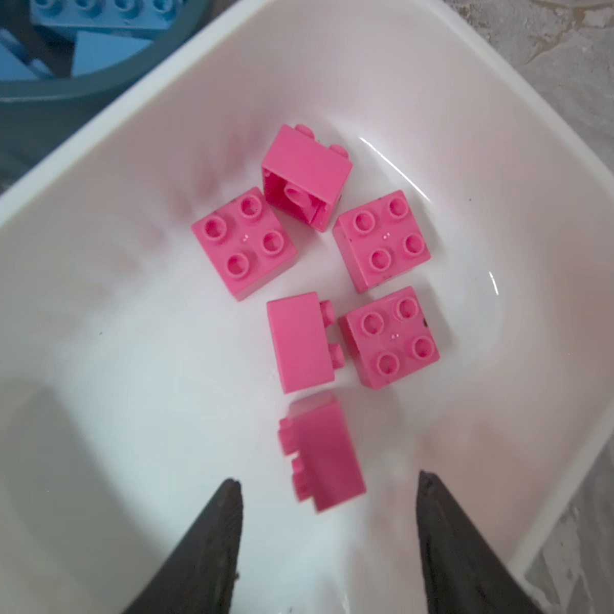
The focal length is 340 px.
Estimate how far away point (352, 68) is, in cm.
12.7
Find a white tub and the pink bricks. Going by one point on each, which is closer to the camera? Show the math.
White tub: pixel (521, 133), depth ≈ 11.7 cm
Pink bricks: pixel (243, 242), depth ≈ 13.8 cm
Compare the depths: 11.7 < 13.8
Closer: white tub
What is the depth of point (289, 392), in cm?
12.3
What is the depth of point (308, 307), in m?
0.129
